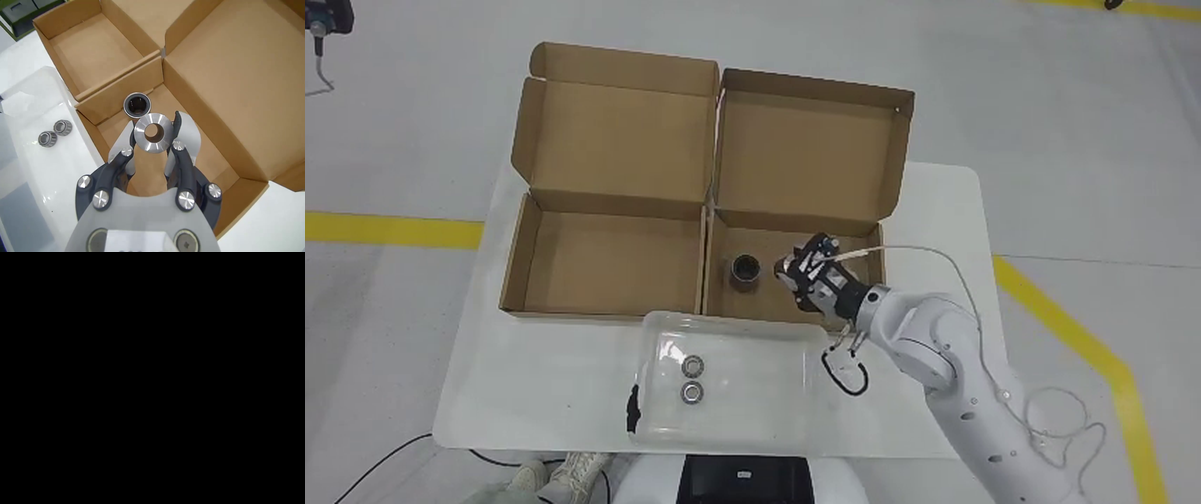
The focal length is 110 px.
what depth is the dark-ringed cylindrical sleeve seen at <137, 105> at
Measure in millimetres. 231 mm
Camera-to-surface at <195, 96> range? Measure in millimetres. 228 mm
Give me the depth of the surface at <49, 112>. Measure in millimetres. 284 mm
